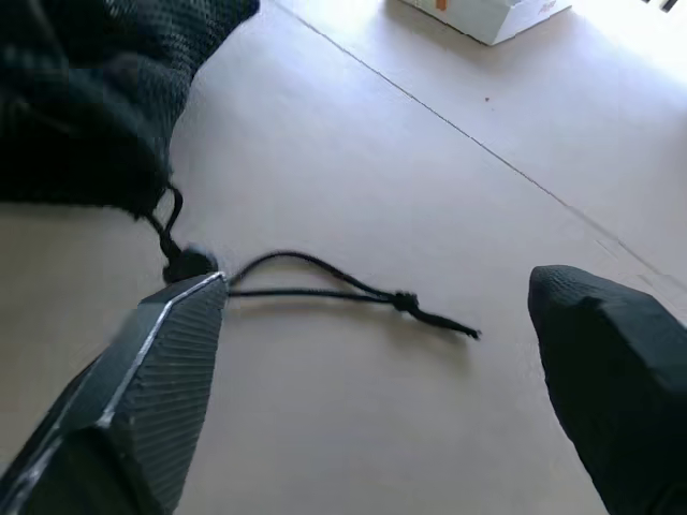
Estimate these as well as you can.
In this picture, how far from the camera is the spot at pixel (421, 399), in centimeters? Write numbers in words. Twelve centimetres.
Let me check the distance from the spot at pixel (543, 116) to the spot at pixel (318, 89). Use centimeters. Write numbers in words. Thirteen centimetres.
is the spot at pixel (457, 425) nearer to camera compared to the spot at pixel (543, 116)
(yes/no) Yes.
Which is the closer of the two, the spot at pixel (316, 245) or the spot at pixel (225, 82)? The spot at pixel (316, 245).
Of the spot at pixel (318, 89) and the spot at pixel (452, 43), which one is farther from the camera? The spot at pixel (452, 43).
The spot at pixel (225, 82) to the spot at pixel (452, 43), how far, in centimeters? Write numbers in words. Sixteen centimetres.
